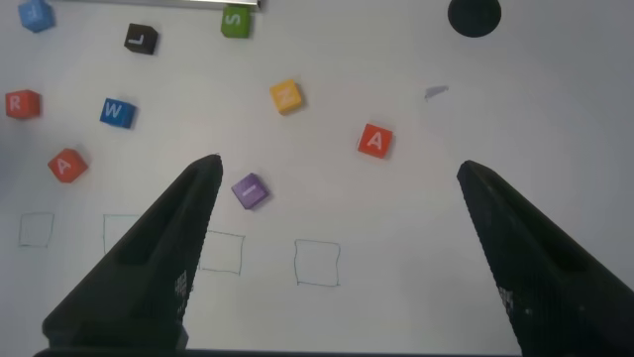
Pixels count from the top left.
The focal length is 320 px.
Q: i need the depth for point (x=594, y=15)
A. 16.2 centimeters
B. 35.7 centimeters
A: B
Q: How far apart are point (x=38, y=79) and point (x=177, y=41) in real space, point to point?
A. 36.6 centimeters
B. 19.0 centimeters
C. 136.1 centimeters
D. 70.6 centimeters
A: B
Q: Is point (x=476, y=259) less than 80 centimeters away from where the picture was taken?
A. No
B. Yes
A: B
